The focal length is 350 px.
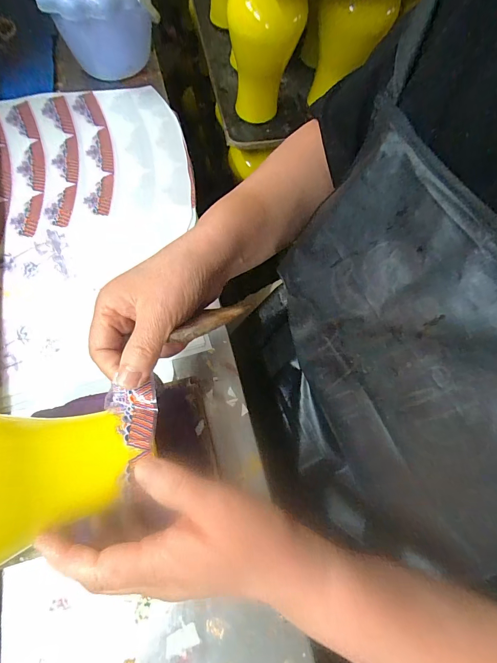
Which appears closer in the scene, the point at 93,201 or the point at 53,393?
the point at 53,393

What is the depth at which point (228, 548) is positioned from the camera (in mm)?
197

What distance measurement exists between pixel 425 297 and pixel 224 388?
210mm

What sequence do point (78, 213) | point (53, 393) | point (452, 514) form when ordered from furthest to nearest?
point (78, 213), point (53, 393), point (452, 514)

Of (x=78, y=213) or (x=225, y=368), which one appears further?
(x=78, y=213)

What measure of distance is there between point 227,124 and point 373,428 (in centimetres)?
53.2

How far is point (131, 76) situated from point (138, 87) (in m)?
0.024

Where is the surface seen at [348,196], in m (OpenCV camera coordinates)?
(0.067, -0.093, 0.245)

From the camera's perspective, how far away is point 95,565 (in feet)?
0.613

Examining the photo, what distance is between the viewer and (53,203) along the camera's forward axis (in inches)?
16.11

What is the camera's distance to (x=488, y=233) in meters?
0.182

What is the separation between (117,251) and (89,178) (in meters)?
0.121

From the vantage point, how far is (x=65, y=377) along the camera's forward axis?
13.35 inches

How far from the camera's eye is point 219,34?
65.9 cm

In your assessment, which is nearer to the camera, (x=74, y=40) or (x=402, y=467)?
(x=402, y=467)

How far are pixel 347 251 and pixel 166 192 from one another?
0.915 feet

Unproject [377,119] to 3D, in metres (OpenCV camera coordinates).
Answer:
(0.086, -0.144, 0.243)

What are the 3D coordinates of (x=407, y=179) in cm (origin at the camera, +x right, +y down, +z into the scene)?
(9.2, -8.9, 21.2)

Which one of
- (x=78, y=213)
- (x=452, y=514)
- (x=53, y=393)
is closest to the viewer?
(x=452, y=514)

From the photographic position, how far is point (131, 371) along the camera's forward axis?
0.226 meters

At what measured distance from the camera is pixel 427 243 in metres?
0.206

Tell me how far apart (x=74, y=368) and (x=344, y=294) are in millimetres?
270

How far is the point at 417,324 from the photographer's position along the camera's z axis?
21.2cm
